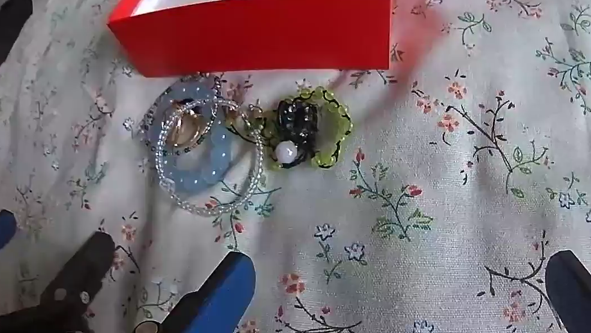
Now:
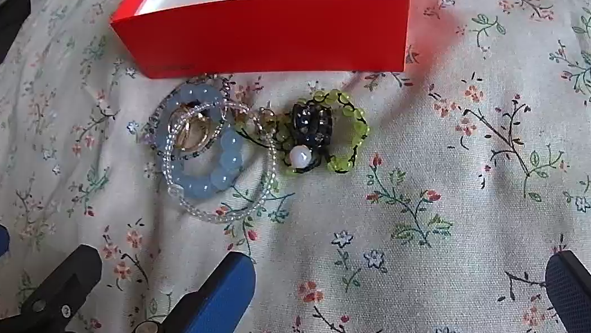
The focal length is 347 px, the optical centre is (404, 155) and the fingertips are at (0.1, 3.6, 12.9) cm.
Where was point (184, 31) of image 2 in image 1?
[178, 31]
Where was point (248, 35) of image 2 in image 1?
[238, 34]
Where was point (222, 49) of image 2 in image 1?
[214, 48]
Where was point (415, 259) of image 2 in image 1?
[394, 252]
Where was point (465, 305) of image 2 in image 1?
[444, 299]
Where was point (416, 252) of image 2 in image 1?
[396, 245]
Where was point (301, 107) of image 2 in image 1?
[288, 104]
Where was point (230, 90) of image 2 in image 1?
[221, 88]
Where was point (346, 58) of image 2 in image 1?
[332, 57]
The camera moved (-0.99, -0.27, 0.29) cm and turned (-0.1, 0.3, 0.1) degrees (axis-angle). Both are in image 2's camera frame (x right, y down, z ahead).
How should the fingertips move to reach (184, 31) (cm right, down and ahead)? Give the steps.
Match in image 1: (178, 31)
Lens distortion: too large to triangulate
Depth by eye ≈ 15.5 cm
Right of the camera ≈ -12.3 cm
Down from the camera ≈ -6.9 cm
Offset = (right, down, depth) - fingertips = (-12.3, -6.9, 15.5) - (0.1, 3.6, 12.9) = (-12.4, -10.5, 2.6) cm
If I closed now, would that point be between the fingertips? no
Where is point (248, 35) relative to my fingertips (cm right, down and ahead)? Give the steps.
Match in image 1: (238, 34)
Lens distortion: too large to triangulate
Depth by eye ≈ 16.4 cm
Right of the camera ≈ -8.4 cm
Down from the camera ≈ -6.4 cm
Offset = (right, down, depth) - fingertips = (-8.4, -6.4, 16.4) - (0.1, 3.6, 12.9) = (-8.5, -10.0, 3.5) cm
If I closed now, would that point be between the fingertips? no
